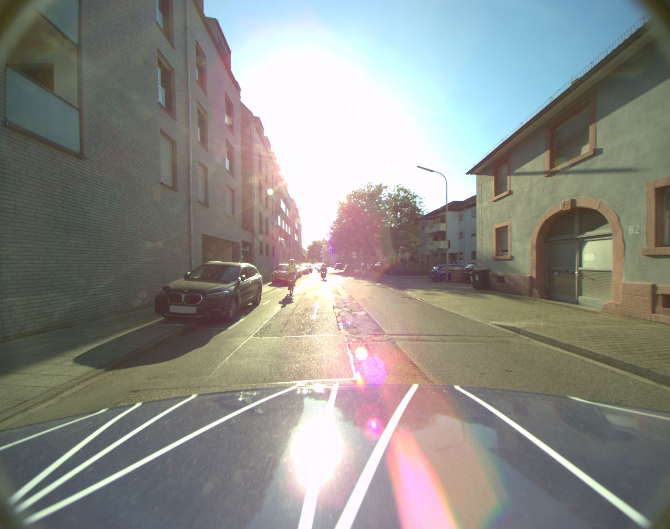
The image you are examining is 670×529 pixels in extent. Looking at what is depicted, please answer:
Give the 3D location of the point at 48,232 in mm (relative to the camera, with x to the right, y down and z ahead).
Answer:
(-6269, -758, 5133)

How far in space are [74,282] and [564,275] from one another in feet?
47.6

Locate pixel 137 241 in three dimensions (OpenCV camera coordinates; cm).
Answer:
(-641, -83, 760)

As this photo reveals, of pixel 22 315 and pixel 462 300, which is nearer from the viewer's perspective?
pixel 22 315

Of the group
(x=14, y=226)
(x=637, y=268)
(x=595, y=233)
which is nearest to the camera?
(x=14, y=226)

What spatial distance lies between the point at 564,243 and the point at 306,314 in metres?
9.32

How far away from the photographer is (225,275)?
8.91 m

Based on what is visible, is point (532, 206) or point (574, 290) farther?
point (532, 206)

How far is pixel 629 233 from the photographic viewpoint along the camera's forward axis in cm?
595

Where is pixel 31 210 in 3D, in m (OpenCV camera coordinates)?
(-6.25, -1.17, 4.83)

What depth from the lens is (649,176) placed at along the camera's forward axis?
5.53 meters

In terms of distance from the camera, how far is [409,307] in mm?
8841

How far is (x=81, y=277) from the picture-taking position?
19.0 feet

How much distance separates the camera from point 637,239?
5778 mm

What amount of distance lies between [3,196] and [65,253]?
1.45 m

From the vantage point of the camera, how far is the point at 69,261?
18.2 feet

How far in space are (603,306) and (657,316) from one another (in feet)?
5.54

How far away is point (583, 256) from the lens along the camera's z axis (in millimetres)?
7645

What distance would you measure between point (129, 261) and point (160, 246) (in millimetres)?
1532

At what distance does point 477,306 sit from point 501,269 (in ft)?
14.0

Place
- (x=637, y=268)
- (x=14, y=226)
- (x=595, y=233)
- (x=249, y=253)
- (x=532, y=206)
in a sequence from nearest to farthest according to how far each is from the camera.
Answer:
(x=14, y=226) < (x=637, y=268) < (x=595, y=233) < (x=532, y=206) < (x=249, y=253)

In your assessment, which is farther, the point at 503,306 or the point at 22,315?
the point at 503,306

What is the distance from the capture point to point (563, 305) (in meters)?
8.20
